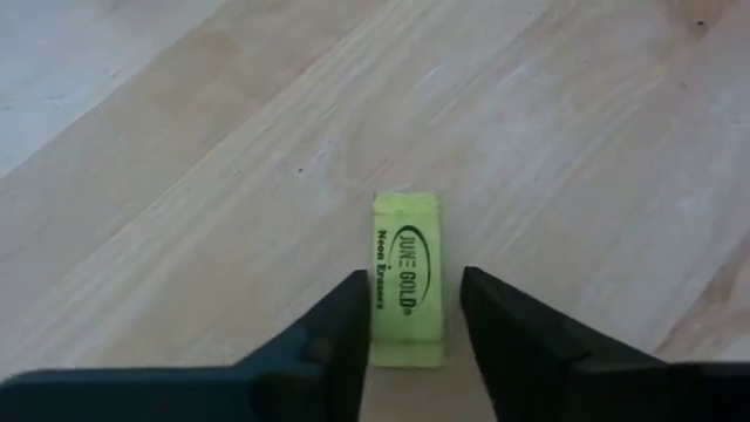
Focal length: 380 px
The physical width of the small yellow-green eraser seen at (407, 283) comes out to two centimetres.
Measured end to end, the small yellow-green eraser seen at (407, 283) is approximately five centimetres.
